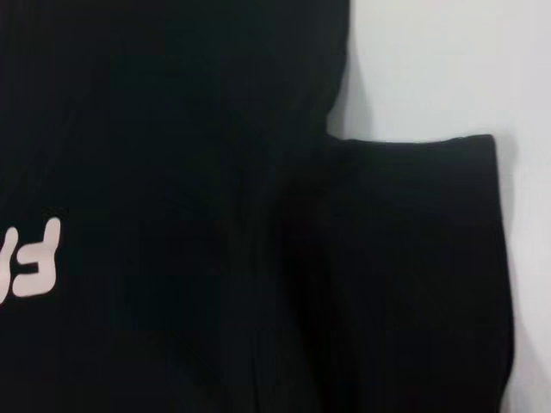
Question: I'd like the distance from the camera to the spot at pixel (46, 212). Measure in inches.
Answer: 13 inches

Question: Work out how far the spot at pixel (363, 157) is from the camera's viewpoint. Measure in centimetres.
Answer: 25 centimetres

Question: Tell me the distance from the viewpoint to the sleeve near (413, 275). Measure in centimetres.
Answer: 22 centimetres

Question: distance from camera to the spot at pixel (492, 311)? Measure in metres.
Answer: 0.20 metres

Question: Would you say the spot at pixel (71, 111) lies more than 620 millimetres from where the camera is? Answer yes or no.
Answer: No

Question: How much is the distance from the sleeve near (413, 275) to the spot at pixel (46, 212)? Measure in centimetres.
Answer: 23 centimetres

